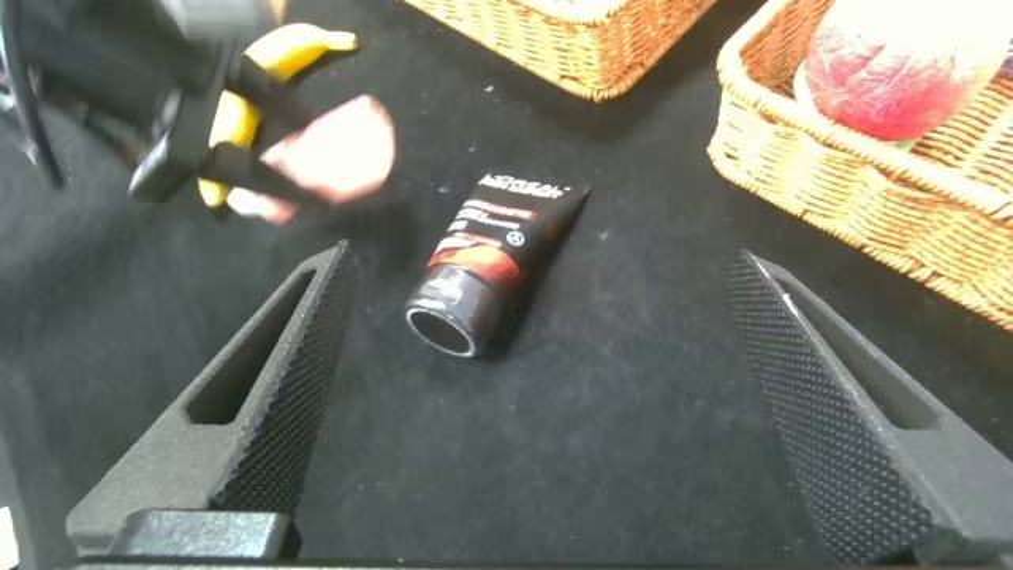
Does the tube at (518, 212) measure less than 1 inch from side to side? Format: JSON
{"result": false}
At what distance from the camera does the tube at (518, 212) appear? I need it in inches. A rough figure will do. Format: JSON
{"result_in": 12}
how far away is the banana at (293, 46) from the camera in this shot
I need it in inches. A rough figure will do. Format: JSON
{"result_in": 17}
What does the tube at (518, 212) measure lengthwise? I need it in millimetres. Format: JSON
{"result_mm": 121}
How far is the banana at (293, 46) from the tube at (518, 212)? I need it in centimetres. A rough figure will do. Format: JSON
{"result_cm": 28}
